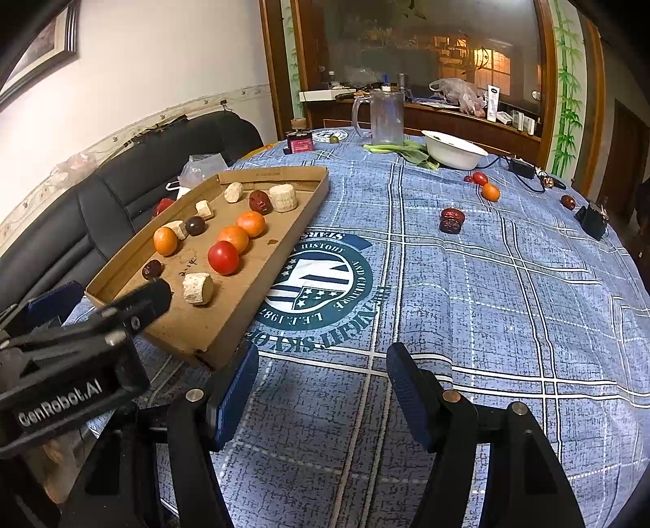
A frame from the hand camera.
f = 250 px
Tell me the distance from the viewpoint to the small red-labelled jar at 300,142. [cm]
49.3 centimeters
Let me know the depth of the red tomato at 222,257. [cm]
22.0 centimeters
What is the direct line distance between the white bowl at 453,148 and the red tomato at 222,257 in cm?
44.4 centimeters
Which is the far one, the white bowl at 453,148 or the cardboard tray at 260,293?
The white bowl
Need depth of the small tomato at 480,178 from the camera. [cm]
35.5 centimeters
Compute the depth of the spot at pixel 434,280 in camera coordinates. [cm]
21.1 centimeters
